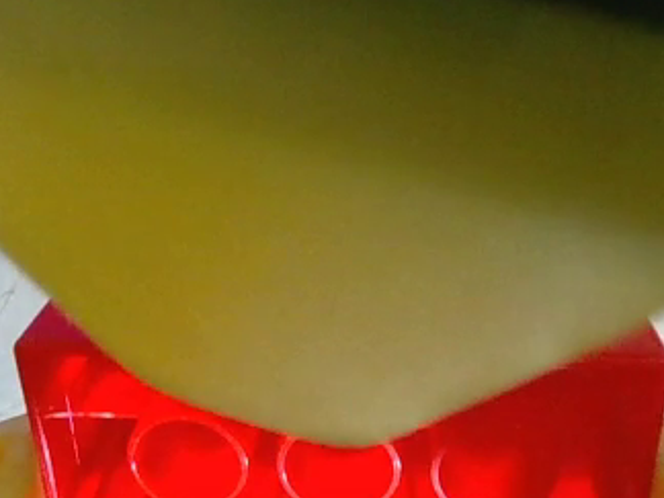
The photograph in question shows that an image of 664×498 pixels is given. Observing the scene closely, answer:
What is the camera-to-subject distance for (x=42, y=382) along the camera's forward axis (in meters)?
0.078

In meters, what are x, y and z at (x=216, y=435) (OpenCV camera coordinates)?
(-0.011, 0.018, 0.079)

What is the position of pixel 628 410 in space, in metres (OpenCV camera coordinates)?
(0.027, 0.015, 0.075)

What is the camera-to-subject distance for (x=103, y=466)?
0.081 m

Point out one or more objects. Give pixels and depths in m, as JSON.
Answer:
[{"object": "red brick", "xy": [343, 462], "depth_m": 0.078}]

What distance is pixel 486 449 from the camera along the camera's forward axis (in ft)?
0.253

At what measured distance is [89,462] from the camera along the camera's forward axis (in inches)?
3.17

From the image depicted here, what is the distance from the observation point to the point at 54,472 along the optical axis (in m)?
0.082

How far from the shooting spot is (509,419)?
7.6 cm

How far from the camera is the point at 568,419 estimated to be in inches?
2.98

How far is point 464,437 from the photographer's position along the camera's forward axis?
77 mm
